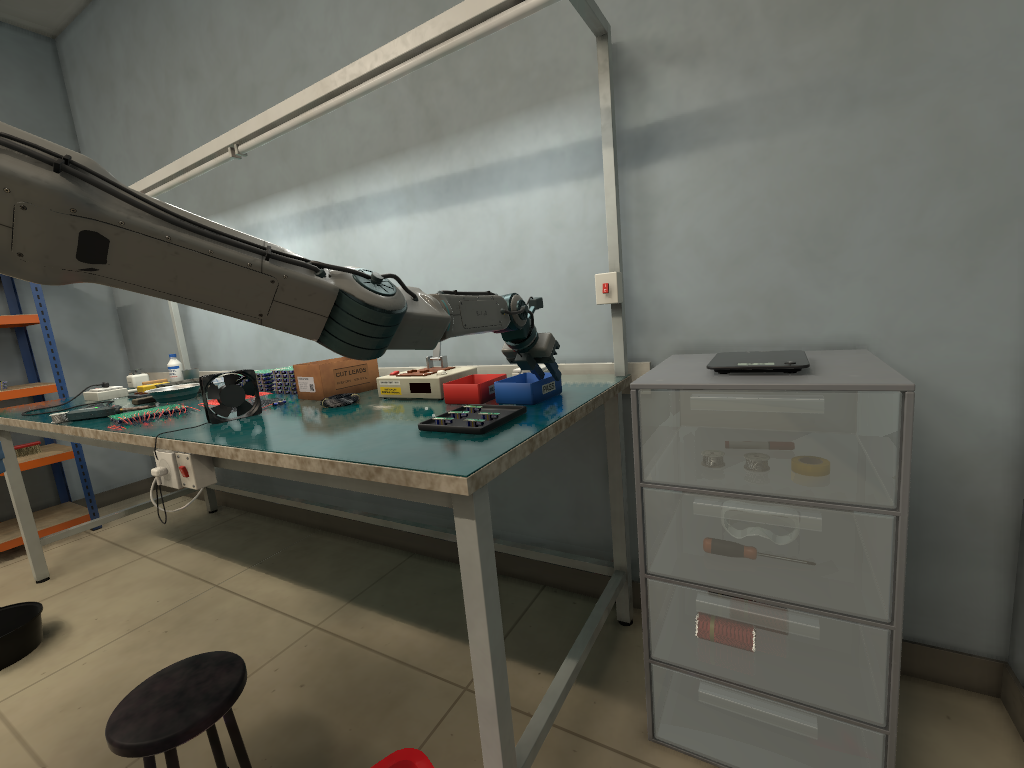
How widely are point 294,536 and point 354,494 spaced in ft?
1.352

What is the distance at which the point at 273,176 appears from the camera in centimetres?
190.7

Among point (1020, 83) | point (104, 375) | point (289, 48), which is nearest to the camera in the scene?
point (1020, 83)

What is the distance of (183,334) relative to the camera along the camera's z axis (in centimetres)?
242.1

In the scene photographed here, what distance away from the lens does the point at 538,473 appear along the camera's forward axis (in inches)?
60.40

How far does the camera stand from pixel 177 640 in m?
1.487

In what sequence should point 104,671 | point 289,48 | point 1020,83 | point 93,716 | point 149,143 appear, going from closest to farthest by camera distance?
point 1020,83, point 93,716, point 104,671, point 289,48, point 149,143

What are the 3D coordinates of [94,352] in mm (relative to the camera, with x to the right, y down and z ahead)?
(-2513, -190, 2752)

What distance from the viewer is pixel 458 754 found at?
101.5 centimetres

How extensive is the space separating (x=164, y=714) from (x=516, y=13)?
1479mm

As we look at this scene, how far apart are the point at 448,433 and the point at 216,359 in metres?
2.125

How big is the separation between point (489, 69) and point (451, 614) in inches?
66.65

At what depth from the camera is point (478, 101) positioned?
1.391m

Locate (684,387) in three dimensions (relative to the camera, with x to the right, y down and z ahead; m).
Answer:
(0.312, 0.006, 0.828)

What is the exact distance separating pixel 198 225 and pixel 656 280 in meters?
1.051

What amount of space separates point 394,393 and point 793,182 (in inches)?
42.79

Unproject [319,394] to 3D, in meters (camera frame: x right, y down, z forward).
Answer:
(-0.553, 0.030, 1.315)

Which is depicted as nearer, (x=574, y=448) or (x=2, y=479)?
(x=574, y=448)

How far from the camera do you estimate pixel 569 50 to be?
1.233m

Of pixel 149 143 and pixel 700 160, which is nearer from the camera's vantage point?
pixel 700 160

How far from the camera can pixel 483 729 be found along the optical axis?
0.732 meters

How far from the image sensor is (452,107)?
4.718ft

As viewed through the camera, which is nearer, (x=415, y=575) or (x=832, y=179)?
(x=832, y=179)
